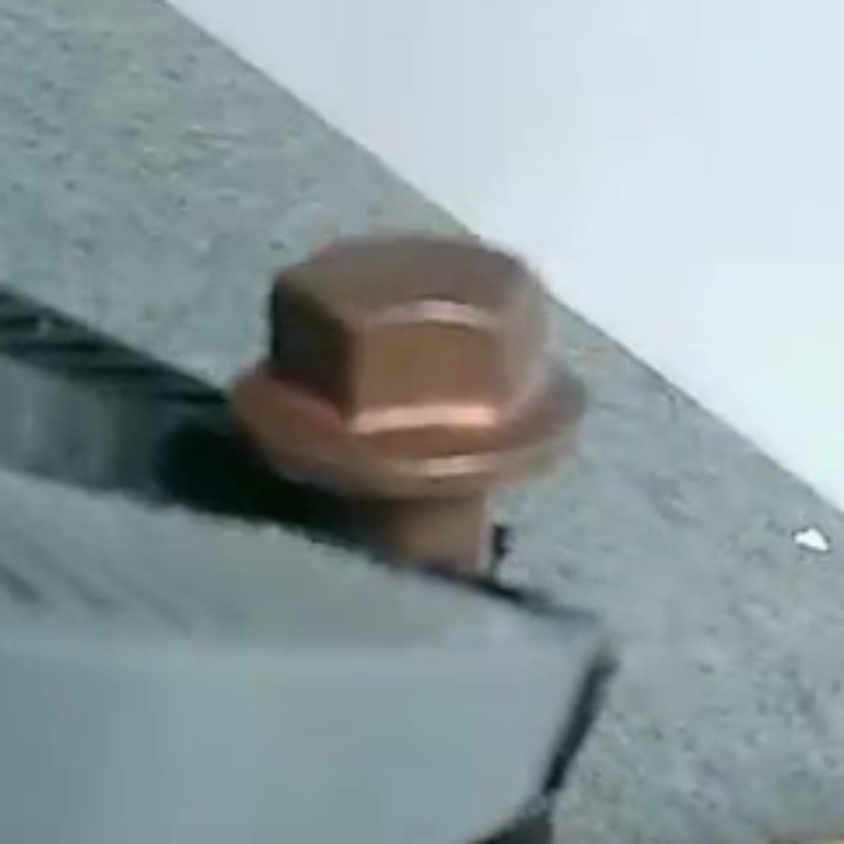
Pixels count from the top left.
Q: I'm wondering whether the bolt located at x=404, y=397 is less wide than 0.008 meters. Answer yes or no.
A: no
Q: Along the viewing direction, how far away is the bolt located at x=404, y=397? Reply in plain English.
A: Approximately 0.089 meters.
